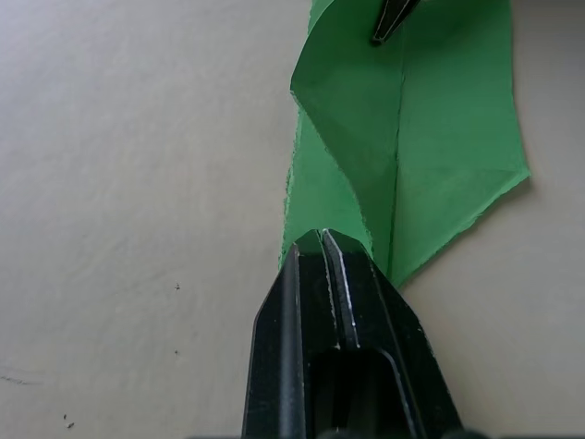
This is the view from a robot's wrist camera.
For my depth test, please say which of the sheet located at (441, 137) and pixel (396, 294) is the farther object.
sheet located at (441, 137)
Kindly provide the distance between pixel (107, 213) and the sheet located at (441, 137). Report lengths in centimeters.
10.7
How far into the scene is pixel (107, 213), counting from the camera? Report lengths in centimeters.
11.1
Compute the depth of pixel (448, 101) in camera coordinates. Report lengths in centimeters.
12.0
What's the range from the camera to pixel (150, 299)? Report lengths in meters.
0.100
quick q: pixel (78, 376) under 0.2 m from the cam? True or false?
True
